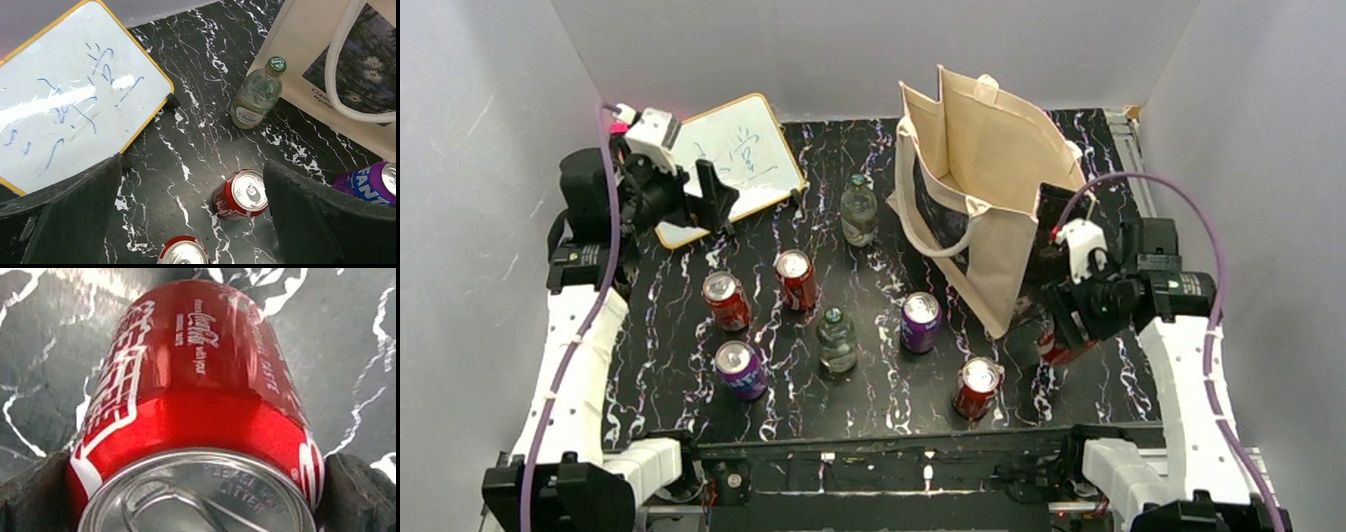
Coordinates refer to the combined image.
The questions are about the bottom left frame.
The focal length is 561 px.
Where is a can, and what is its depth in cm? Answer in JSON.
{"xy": [196, 466], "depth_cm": 11.6}
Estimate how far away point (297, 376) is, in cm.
28.5
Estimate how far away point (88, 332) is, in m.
0.273
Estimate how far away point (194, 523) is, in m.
0.121
